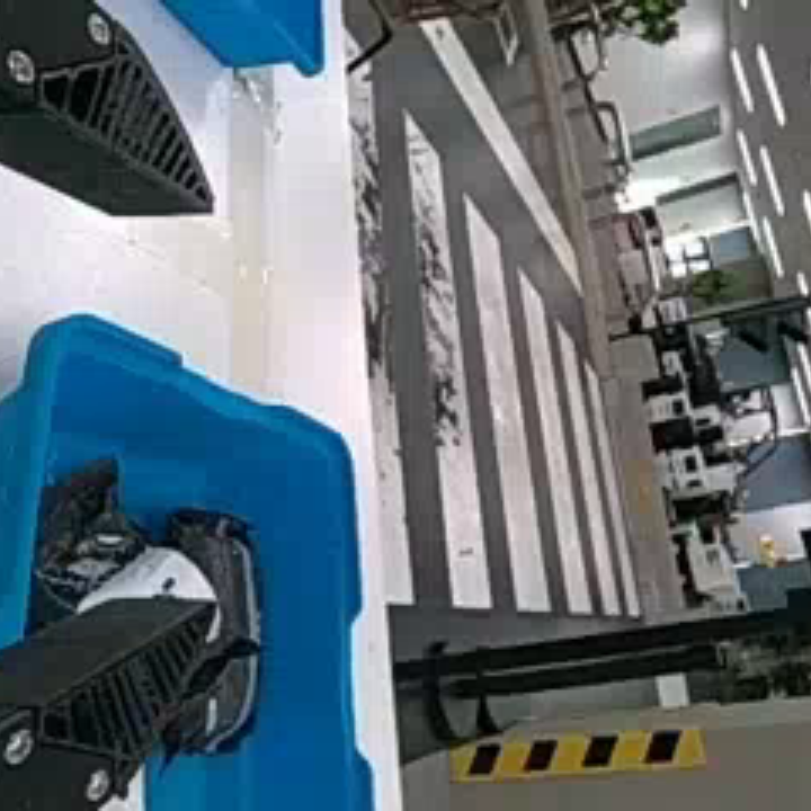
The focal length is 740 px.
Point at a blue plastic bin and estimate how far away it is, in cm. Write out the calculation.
Position in the image: (255, 32)
Opposite edges: (197, 37), (322, 37)
Apparent span = 322 - 197 = 125 px
True span ≈ 10.2 cm
Distance = focal length * true span / apparent span = 740 * 10.2 / 125 = 60.4 cm
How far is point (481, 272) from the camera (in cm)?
399.7
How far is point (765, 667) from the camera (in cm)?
1137.2
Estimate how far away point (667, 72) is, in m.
7.626
